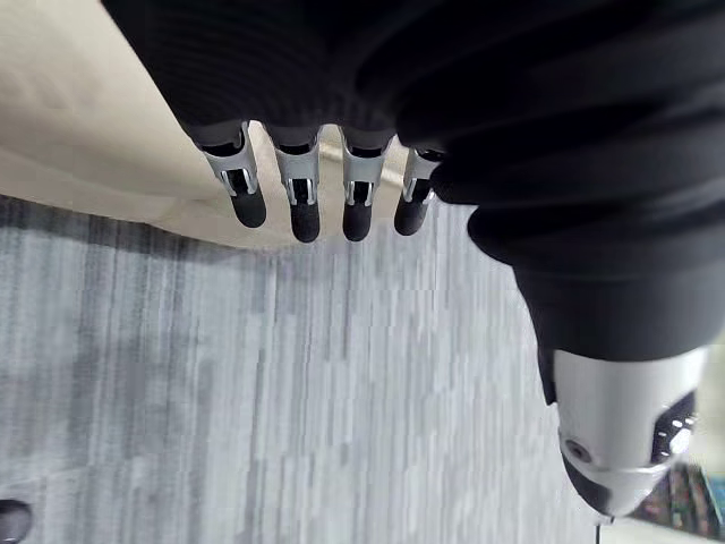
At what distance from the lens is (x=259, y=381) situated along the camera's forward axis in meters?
0.762

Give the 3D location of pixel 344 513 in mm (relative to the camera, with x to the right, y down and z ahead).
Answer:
(-68, 598, 886)

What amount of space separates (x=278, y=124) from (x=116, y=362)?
0.662 m

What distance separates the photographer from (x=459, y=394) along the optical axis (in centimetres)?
127.0

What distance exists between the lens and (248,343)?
2.463 ft

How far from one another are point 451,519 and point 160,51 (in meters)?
1.455

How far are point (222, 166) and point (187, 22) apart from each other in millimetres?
55

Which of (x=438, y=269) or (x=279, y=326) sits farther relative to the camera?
(x=438, y=269)

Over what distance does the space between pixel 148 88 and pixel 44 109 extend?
7.1 cm

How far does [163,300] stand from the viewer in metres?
0.642

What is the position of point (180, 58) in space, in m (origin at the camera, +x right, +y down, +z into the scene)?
(-0.053, -0.063, 0.096)

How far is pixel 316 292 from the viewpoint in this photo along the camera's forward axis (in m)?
0.863

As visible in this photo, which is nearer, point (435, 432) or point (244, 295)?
point (244, 295)

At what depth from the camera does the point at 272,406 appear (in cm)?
77.9

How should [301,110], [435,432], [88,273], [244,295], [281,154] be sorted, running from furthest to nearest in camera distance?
[435,432], [244,295], [88,273], [281,154], [301,110]

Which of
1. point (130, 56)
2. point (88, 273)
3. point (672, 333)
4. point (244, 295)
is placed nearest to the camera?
point (672, 333)

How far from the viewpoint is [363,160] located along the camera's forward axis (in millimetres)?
134

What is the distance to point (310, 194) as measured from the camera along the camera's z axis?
0.487 feet

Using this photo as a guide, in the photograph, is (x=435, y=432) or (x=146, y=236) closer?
(x=146, y=236)

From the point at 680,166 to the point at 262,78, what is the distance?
0.078 metres

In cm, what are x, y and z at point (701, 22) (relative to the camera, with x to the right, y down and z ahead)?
(3.9, -3.1, 3.9)

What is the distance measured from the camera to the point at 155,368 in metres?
0.626

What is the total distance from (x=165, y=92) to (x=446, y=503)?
1386 millimetres
